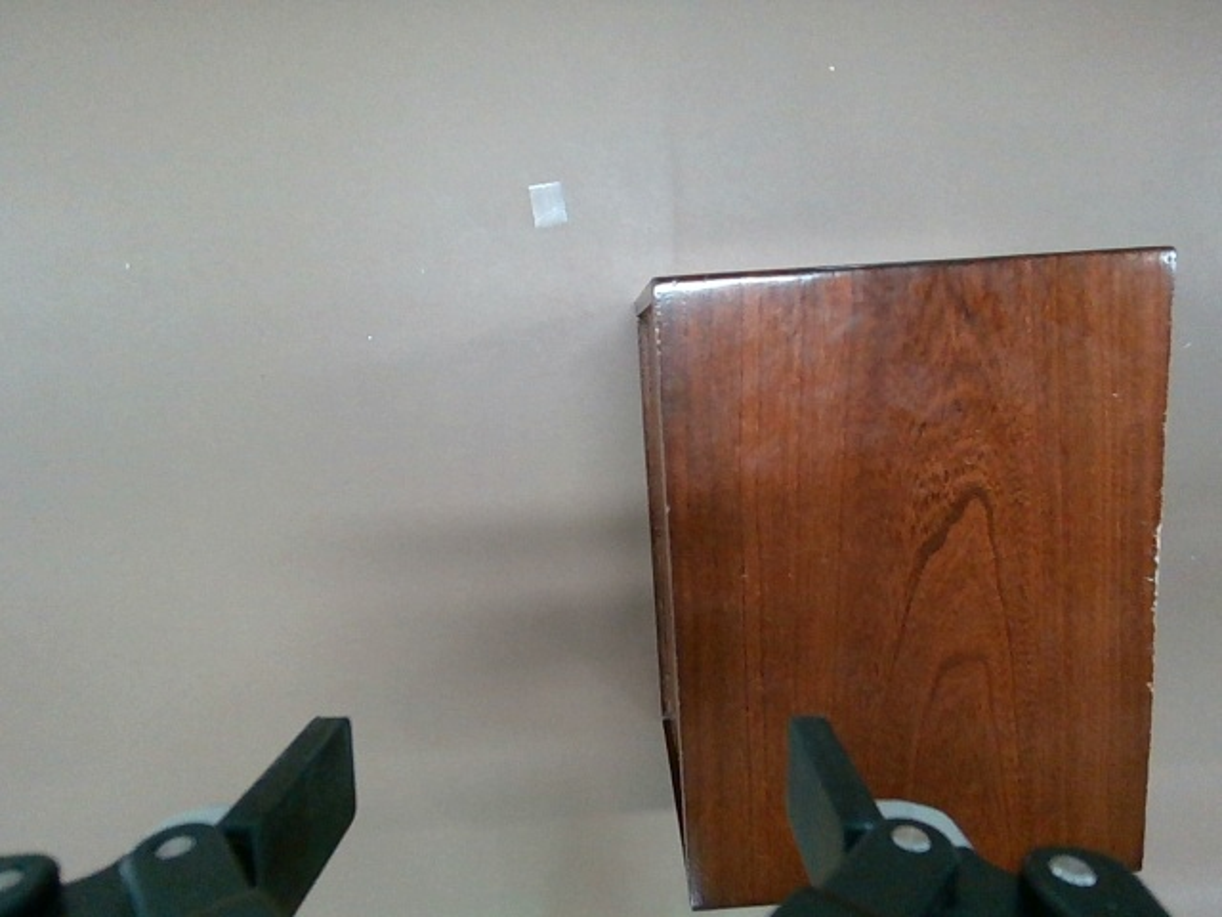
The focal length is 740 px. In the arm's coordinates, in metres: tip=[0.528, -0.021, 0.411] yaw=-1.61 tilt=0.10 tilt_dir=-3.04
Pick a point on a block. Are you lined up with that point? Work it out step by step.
Block: at (905, 457)
Spot straight below the gripper: (596, 448)
Gap right in the picture ≈ 0.158 m
Gap up in the picture ≈ 0.026 m
Picture right, in the arm's axes = (cos(yaw), sin(yaw)) = (cos(-1.61), sin(-1.61)) = (-0.039, -0.999)
Picture up, in the arm's axes = (-sin(yaw), cos(yaw)) = (0.999, -0.039)
Move = gap right × picture right + gap up × picture up = 0.158 × (-0.039, -0.999) + 0.026 × (0.999, -0.039) = (0.020, -0.159) m
Goal = tip + move = (0.528, -0.021) + (0.020, -0.159) = (0.548, -0.180) m
Length of the move = √(0.020² + (-0.159)²) = 0.160 m
Lined up (within 0.02 m)? 0.160 ≥ 0.02, so no
